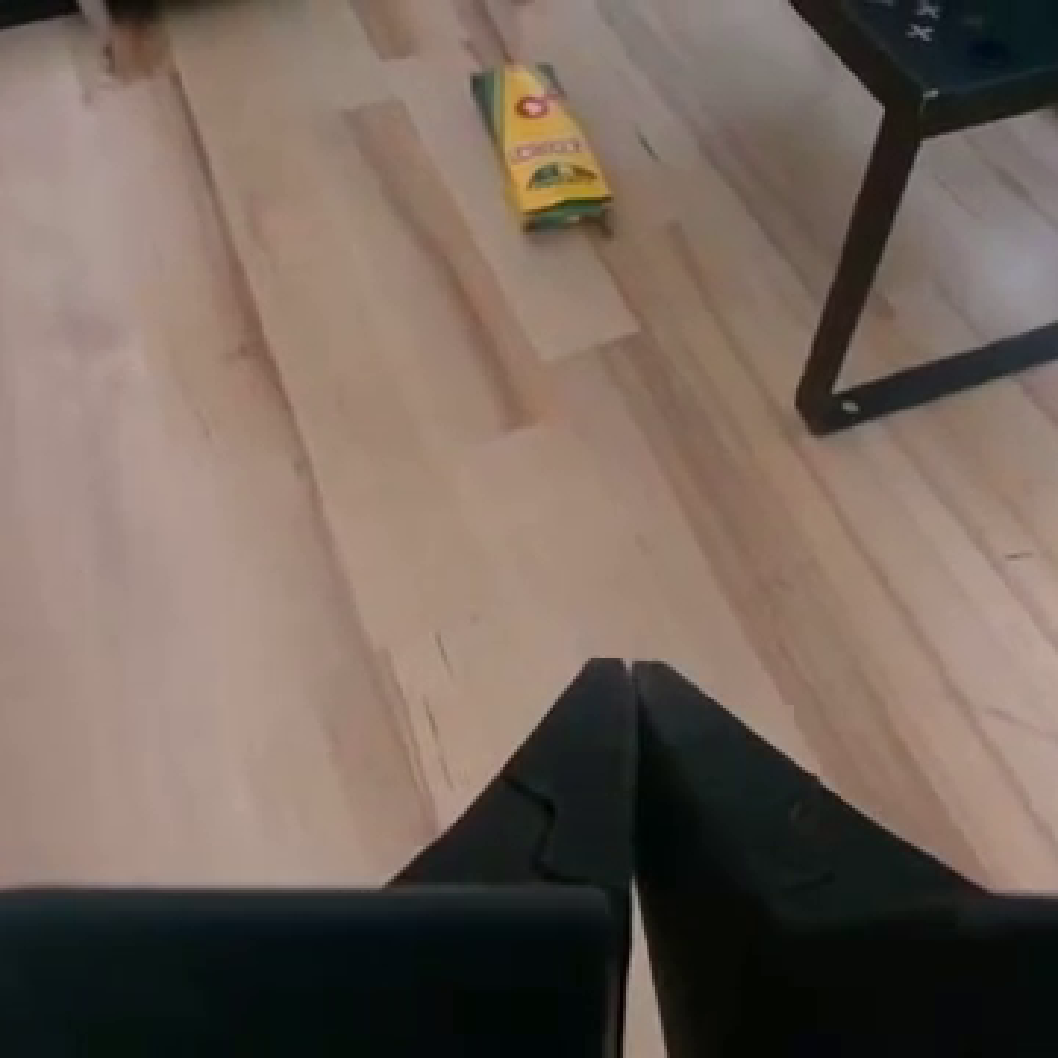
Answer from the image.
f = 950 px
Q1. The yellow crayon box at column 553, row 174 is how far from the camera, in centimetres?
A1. 39

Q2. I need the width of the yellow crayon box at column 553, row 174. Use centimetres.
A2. 4

